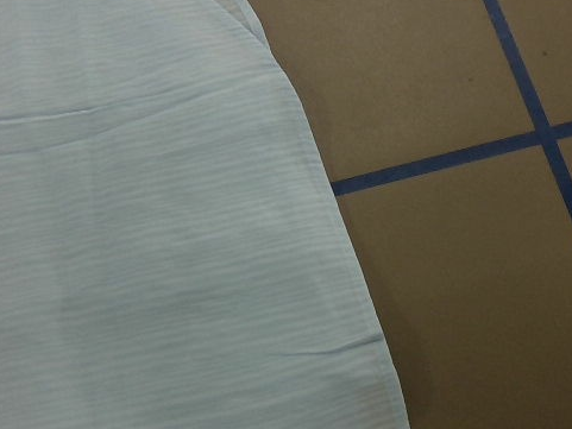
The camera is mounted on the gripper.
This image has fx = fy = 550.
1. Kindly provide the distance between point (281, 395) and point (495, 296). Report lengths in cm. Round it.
Roughly 14 centimeters.
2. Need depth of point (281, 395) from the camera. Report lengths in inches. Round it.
Roughly 13 inches.
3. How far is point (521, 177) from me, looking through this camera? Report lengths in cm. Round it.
Roughly 34 centimeters.
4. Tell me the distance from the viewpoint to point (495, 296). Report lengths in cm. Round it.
Roughly 32 centimeters.
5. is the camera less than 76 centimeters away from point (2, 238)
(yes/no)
Yes.
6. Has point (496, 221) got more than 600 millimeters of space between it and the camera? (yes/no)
No.
